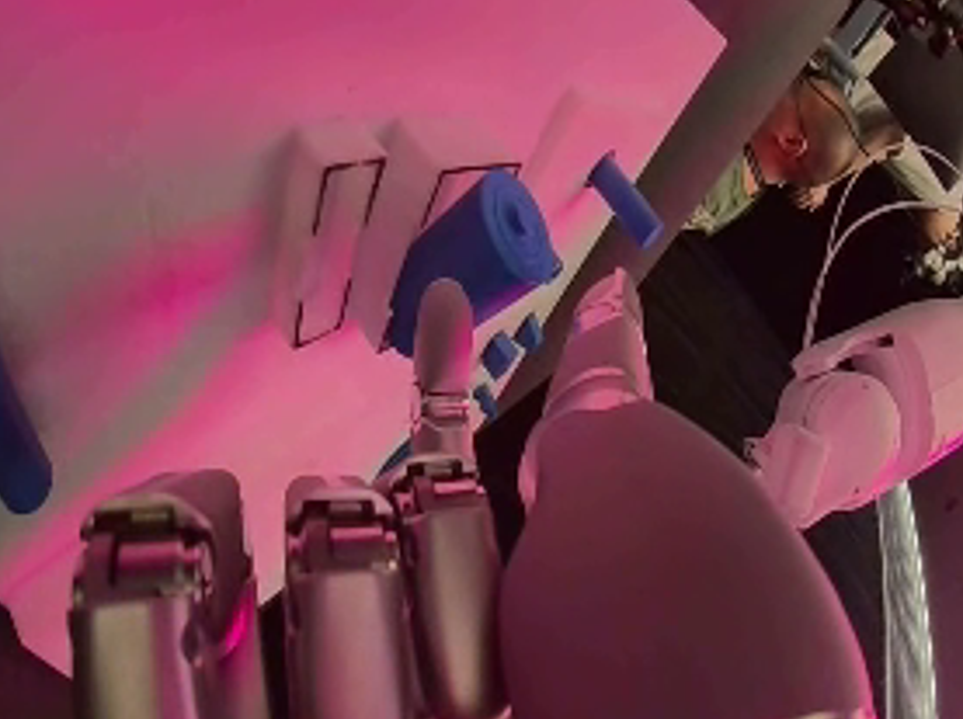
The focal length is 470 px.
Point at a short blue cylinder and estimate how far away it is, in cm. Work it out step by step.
Pixel: (478, 244)
Edge pixels: (425, 232), (498, 310)
Apparent size = √((498 − 425)² + (310 − 232)²) = 107 px
True size ≈ 2.8 cm
Depth = focal length × true size / apparent size = 470 × 2.8 / 107 = 12.3 cm
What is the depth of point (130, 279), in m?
0.080
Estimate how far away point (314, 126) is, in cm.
9.7
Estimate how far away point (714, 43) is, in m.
0.230
